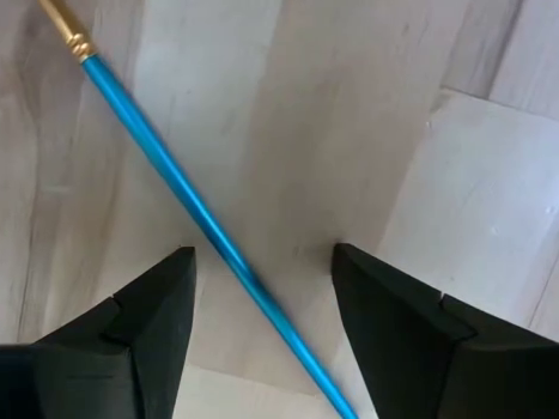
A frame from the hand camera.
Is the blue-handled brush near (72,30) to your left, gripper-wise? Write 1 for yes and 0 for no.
1

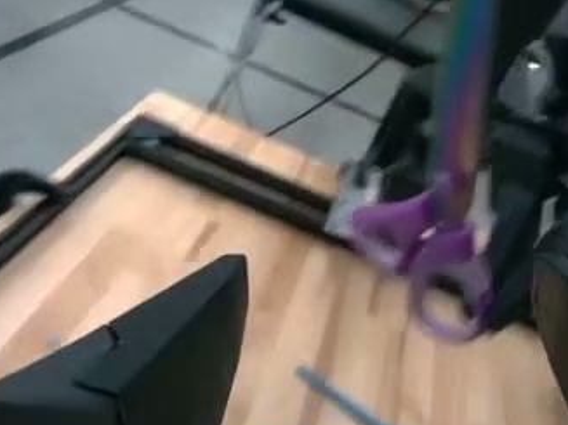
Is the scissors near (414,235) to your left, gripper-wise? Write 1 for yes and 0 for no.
0

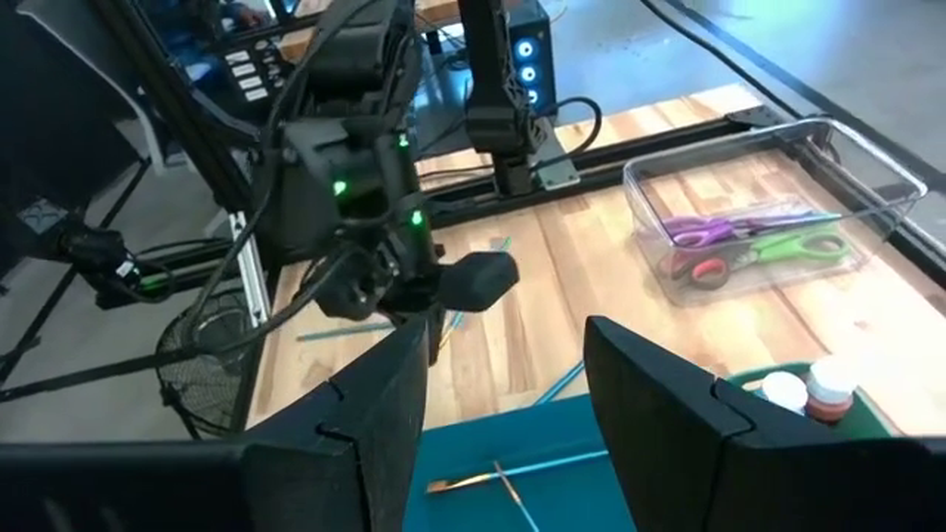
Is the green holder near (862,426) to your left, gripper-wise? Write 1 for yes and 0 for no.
0

